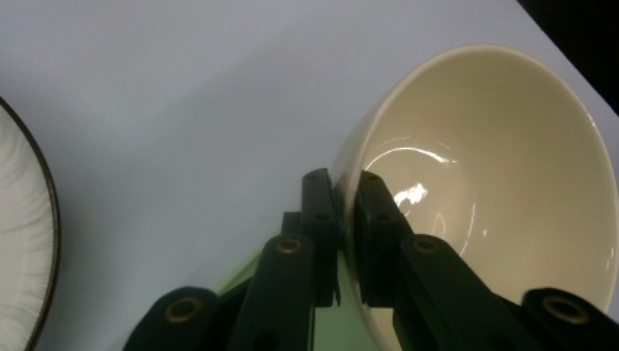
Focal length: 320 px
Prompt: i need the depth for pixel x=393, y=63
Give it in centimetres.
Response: Estimated at 23.0 centimetres.

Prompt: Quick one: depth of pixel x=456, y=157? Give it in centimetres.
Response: About 16.1 centimetres from the camera.

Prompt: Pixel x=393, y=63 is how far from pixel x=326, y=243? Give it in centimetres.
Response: My estimate is 19.0 centimetres.

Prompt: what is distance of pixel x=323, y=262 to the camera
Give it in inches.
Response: 3.0 inches from the camera.

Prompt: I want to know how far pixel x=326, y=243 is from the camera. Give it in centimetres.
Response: Roughly 7.6 centimetres from the viewpoint.

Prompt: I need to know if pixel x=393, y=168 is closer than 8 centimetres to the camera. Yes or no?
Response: no

